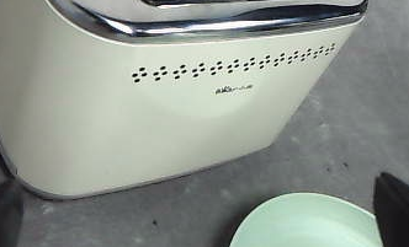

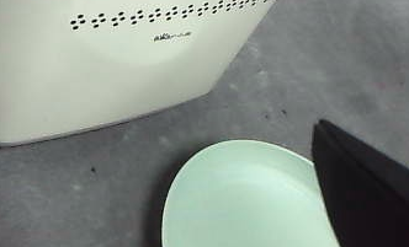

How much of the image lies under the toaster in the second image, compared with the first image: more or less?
More
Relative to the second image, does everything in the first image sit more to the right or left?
Right
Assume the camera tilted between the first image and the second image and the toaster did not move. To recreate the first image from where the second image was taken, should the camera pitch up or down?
Up
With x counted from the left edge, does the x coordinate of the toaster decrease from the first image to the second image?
Yes
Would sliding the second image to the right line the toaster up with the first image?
Yes
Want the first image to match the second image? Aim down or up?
Down
